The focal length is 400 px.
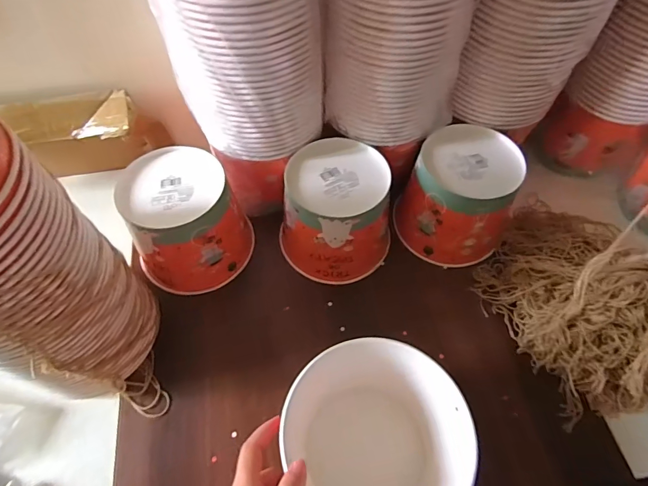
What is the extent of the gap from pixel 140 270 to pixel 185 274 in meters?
0.096

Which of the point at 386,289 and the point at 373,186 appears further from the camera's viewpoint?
the point at 386,289

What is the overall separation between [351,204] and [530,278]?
0.267 metres

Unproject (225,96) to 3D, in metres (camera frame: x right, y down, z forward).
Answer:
(-0.107, -0.159, 0.439)

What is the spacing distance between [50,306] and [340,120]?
37.8 centimetres

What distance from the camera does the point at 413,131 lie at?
524mm

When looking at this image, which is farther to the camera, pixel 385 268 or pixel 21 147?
pixel 385 268

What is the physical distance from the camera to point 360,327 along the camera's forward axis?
1.776 feet

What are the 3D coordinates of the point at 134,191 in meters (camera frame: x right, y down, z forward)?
(-0.234, -0.063, 0.496)

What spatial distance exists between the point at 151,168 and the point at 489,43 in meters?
0.438

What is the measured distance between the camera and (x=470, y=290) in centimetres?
56.5

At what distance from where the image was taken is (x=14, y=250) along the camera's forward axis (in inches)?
11.90

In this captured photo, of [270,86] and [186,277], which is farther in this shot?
[186,277]

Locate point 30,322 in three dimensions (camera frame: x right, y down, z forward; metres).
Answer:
(-0.247, 0.067, 0.339)

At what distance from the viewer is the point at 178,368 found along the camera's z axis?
1.649 ft

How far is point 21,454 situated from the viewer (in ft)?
1.487

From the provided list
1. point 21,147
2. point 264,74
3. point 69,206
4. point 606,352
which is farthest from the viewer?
point 606,352

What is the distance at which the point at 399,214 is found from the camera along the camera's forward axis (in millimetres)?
607

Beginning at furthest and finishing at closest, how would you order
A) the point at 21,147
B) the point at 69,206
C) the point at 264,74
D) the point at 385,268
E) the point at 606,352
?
the point at 385,268 > the point at 606,352 > the point at 264,74 > the point at 69,206 > the point at 21,147

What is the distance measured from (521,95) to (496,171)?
0.316 feet

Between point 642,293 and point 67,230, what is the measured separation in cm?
60.9

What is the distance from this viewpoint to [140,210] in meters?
0.482

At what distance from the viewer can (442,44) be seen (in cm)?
42.7
